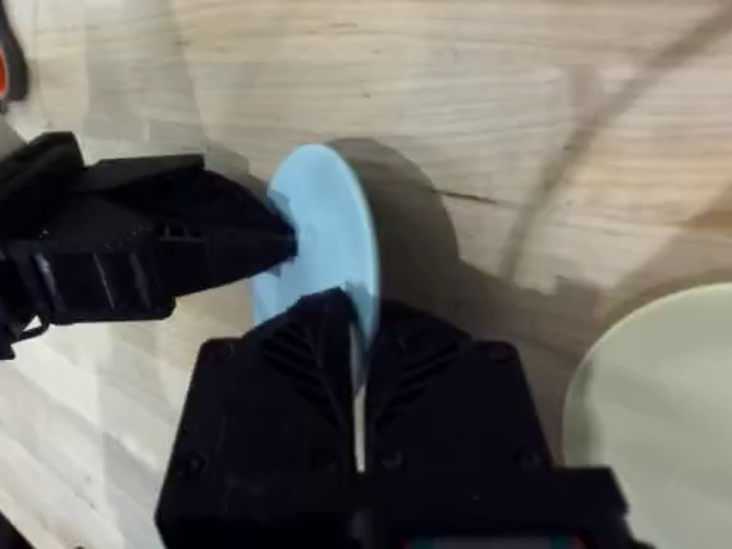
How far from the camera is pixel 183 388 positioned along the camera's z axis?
0.351 meters

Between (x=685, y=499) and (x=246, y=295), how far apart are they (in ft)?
0.689

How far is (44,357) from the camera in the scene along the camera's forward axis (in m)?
0.474

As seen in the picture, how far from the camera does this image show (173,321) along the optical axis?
34.2cm

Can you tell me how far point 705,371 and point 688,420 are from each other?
1.7 centimetres

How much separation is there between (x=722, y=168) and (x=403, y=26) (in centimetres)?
11.7

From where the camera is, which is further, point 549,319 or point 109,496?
point 109,496

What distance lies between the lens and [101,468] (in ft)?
1.482

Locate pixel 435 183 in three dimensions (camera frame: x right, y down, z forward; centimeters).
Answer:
(2.6, -3.5, 21.4)

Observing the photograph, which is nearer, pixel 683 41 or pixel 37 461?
pixel 683 41

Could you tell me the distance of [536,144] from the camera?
18.8 centimetres

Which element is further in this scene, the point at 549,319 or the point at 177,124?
the point at 177,124

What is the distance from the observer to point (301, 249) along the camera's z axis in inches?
9.54

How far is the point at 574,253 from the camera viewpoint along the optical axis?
0.188 metres

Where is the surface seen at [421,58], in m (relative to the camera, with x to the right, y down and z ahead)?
(0.020, -0.080, 0.206)

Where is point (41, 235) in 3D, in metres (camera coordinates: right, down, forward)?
(-0.120, -0.014, 0.202)

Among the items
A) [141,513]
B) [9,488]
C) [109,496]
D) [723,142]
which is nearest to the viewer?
[723,142]

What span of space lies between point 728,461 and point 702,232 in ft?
0.227

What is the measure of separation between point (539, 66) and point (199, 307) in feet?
0.744

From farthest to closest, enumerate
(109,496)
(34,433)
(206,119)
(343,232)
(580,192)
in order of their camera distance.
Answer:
(34,433) → (109,496) → (206,119) → (343,232) → (580,192)

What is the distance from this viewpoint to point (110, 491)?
17.74 inches

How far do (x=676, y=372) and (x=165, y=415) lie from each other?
31.2 cm

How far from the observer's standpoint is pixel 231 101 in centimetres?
27.1
